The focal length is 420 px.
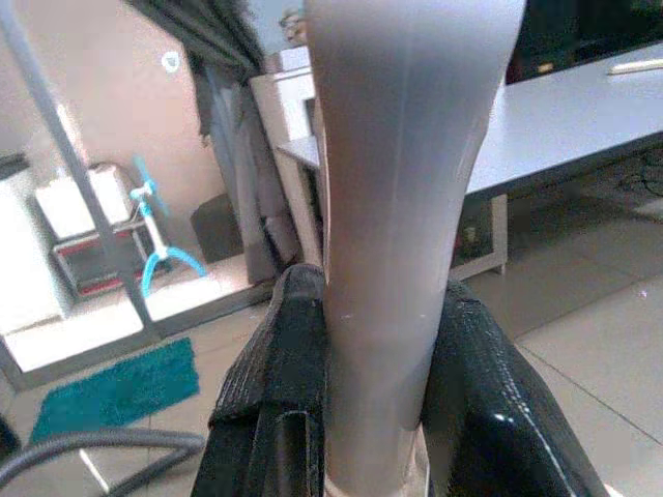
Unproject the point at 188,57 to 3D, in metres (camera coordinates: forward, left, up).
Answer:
(1.160, 0.401, 0.526)

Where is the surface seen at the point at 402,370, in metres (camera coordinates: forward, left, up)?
(0.071, -0.011, -0.020)

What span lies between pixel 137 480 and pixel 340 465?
1.026 m

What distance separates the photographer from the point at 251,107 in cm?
120.0

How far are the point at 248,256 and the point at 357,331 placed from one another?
1.200 meters

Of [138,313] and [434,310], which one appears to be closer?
[434,310]

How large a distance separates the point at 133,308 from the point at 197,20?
84.8 cm

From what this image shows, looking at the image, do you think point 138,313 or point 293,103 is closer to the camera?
point 293,103

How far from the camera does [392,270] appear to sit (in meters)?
0.061

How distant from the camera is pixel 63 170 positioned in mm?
1146

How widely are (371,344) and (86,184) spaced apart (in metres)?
1.291

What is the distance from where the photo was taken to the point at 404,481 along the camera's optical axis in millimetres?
105

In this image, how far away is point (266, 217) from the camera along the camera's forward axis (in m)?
1.211

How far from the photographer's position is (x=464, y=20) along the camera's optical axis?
57mm

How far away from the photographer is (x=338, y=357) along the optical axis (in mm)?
71

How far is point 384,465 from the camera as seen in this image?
87 millimetres
